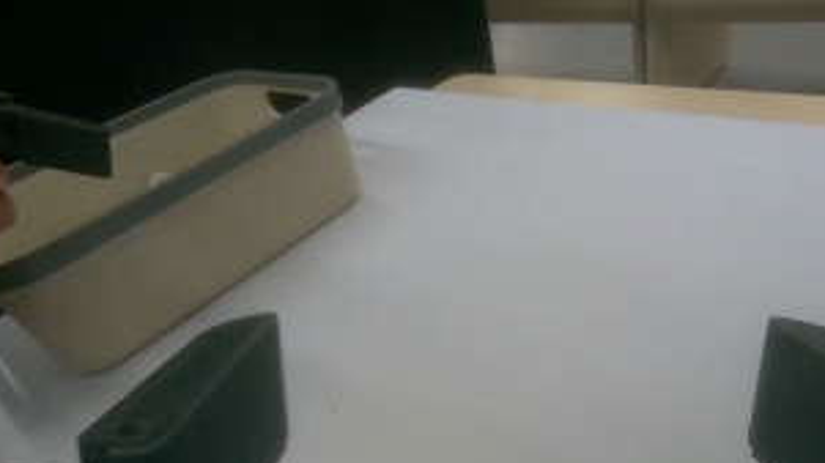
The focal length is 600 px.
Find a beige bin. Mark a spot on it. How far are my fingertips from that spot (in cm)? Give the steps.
Where the fingertips would meet: pixel (509, 338), depth: about 11.2 cm
Beige bin: pixel (127, 245), depth: about 35.0 cm
Forward = object depth - fingertip depth = 35.0 - 11.2 = 23.8 cm
Right of the fingertips: about -20.6 cm
Down from the fingertips: about -4.1 cm
Distance = sqrt(forward^2 + right^2 + down^2) = sqrt(23.8^2 + (-20.6)^2 + (-4.1)^2) = 31.7 cm
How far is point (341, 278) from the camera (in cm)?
39.8
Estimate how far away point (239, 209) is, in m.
0.400
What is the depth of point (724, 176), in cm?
39.2
